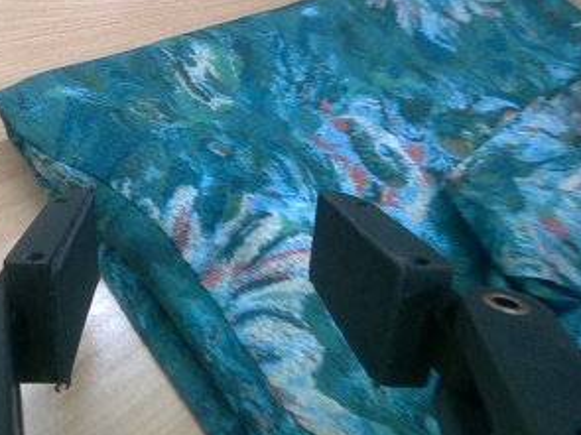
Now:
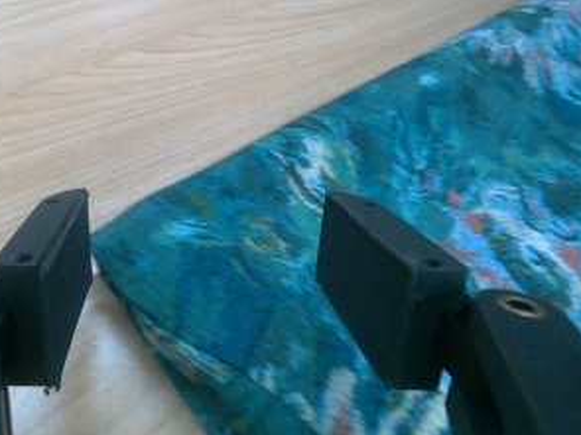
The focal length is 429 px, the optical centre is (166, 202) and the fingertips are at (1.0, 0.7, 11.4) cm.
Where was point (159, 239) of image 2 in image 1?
[50, 94]
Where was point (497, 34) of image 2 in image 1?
out of view
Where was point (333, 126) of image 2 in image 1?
[220, 38]
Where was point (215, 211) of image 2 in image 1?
[106, 87]
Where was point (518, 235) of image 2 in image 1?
[376, 135]
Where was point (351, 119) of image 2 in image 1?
[237, 33]
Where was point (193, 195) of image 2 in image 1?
[88, 72]
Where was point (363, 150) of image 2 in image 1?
[246, 59]
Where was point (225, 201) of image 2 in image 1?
[116, 81]
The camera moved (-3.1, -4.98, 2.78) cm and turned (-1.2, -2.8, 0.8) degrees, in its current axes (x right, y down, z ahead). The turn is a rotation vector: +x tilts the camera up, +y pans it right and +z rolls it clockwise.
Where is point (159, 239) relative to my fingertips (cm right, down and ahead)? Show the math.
Same point in image 1: (50, 94)
Lens distortion: small
Corrected for the turn = (50, 94) rotated by (1.2, 2.8, -0.8) degrees = (70, 87)
Shift in y = 87 - 239 = -152 px
Pixels from centre = 87 - 202 = -115 px
Depth = (focal length * move down - pixels from centre * move ahead) / shift = (429 * (-4.98) - (-115) * 2.78) / (-152) = (-2136.42 - (-319.7)) / (-152) = -1816.72 / (-152) = 12.0 cm
Right of the camera = (x - centre x) * depth / focal length = (159 - 166) * 12.0 / 429 = -0.2 cm
Down from the camera = (y - centre y) * depth / focal length = (239 - 202) * 12.0 / 429 = 1.0 cm
Offset = (right, down, depth) - fingertips = (-0.2, 1.0, 12.0) - (1.0, 0.7, 11.4) = (-1.2, 0.3, 0.6) cm
Would the fingertips close on that exact spot? maybe
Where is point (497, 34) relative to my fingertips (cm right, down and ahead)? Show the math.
Same point in image 1: out of view, so can't triangulate
Estimated depth ≈ 20.6 cm
Right of the camera ≈ 16.1 cm
Down from the camera ≈ -8.2 cm
Offset = (right, down, depth) - fingertips = (16.1, -8.2, 20.6) - (1.0, 0.7, 11.4) = (15.1, -8.9, 9.2) cm
Would the fingertips close on that exact spot? no
